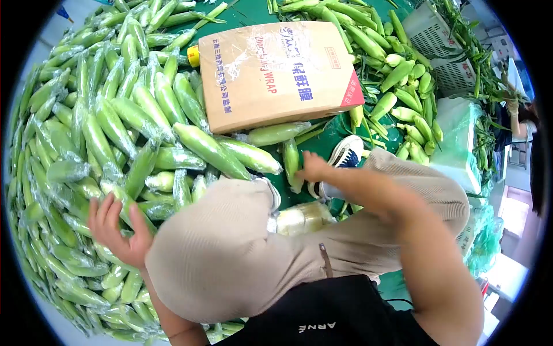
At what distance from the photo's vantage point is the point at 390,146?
687mm

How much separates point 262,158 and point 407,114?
70.6 centimetres

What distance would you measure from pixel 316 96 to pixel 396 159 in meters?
0.28

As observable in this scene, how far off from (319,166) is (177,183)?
0.36 m

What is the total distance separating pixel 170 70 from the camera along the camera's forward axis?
451 millimetres

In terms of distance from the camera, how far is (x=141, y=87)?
1.108ft

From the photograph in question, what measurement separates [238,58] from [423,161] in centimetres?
91.8

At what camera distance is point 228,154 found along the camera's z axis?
434 mm

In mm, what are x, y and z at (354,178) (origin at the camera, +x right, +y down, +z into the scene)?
(169, 10, 347)

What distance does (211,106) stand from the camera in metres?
0.39

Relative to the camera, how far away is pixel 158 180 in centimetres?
36.5

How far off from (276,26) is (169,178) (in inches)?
20.00

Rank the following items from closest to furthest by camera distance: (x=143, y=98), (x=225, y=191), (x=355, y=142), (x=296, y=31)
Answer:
(x=225, y=191), (x=143, y=98), (x=296, y=31), (x=355, y=142)

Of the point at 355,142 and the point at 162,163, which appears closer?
the point at 162,163

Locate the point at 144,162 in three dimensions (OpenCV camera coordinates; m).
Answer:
(-0.299, -0.024, 0.326)

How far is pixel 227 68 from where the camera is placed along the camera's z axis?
0.39m

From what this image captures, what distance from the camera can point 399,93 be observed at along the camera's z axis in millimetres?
577

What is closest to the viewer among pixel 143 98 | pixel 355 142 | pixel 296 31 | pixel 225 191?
pixel 225 191

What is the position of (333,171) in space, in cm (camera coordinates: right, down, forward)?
(14.0, -0.3, 40.7)

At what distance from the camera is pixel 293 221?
1.759 feet

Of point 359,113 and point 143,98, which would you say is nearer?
point 143,98

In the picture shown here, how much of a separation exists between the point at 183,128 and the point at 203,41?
26.3 centimetres

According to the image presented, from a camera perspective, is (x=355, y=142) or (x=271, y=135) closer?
(x=271, y=135)
